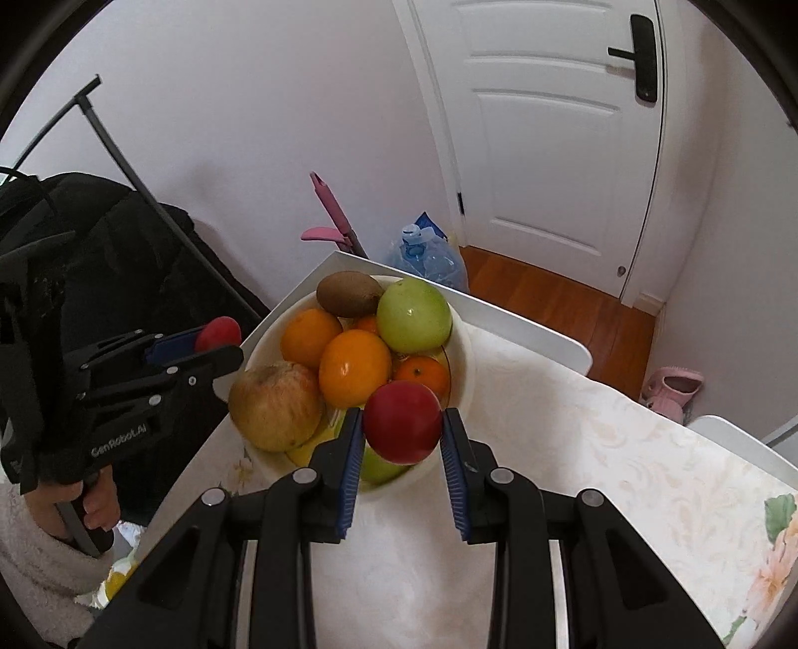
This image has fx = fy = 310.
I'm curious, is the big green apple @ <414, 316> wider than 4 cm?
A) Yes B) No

A

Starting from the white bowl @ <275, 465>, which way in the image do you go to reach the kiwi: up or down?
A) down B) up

B

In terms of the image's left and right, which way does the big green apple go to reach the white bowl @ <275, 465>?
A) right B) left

B

